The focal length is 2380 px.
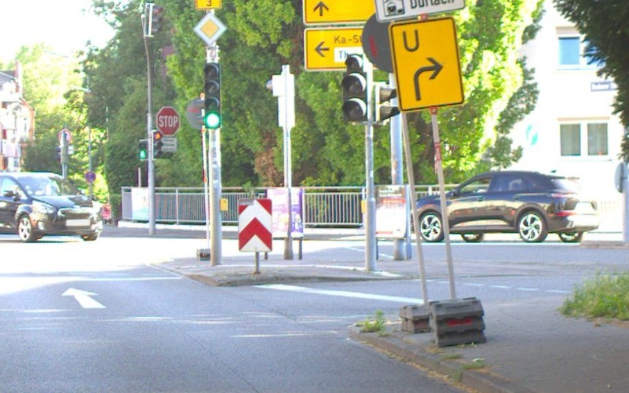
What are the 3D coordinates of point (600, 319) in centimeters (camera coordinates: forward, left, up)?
(1941, -233, -100)

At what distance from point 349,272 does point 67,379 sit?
1479 cm

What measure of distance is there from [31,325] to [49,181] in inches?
1314

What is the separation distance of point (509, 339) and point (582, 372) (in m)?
2.55

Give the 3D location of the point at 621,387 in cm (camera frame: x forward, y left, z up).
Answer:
(1429, -184, -114)

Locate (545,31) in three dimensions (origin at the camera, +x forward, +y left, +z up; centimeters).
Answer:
(7201, -696, 494)

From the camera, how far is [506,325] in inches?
755

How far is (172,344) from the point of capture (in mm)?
19147

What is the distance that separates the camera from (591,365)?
51.7 feet

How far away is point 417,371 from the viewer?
1646cm

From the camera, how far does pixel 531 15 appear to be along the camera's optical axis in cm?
6444

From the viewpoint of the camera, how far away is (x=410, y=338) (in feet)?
63.3

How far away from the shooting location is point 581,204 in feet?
174

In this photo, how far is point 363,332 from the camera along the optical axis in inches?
790

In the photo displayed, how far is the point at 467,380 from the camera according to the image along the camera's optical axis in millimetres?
15895

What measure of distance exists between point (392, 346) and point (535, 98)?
5062cm
